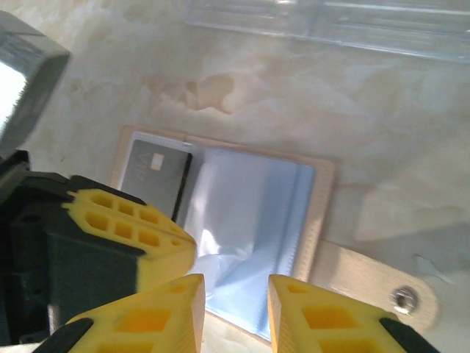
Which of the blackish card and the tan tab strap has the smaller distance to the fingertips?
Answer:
the tan tab strap
